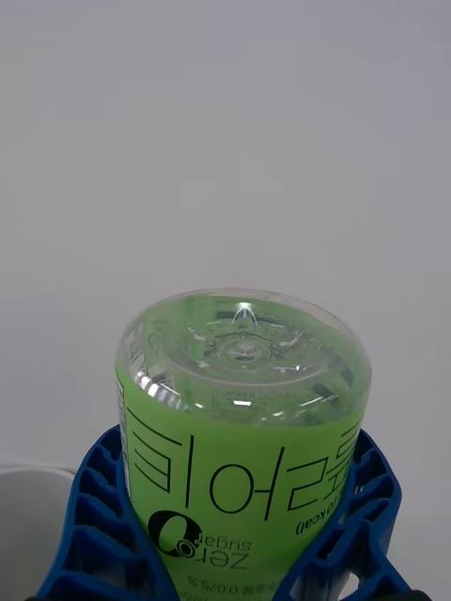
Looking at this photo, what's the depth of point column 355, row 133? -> approx. 26.9 centimeters
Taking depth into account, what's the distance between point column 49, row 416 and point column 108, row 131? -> approx. 28.2 centimeters
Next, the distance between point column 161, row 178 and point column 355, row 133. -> approx. 14.9 centimeters
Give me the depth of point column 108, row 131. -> approx. 28.4 centimeters
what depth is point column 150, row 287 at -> approx. 31.3 centimeters
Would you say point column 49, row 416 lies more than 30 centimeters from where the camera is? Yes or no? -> yes
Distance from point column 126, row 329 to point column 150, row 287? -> approx. 4.1 centimeters
